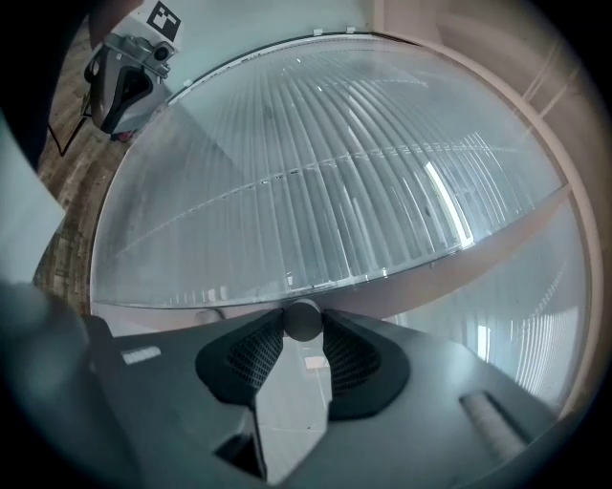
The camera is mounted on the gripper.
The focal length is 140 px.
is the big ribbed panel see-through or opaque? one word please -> see-through
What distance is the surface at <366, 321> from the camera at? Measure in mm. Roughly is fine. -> 72 mm
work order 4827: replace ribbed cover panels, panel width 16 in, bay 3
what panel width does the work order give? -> 16 in
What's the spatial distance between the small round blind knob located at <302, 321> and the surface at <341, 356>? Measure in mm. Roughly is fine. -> 38 mm
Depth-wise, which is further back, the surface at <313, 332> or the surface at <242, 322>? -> the surface at <313, 332>
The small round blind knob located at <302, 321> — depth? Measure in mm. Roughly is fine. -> 100 mm
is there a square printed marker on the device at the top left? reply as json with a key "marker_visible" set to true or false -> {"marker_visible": true}
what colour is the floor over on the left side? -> brown
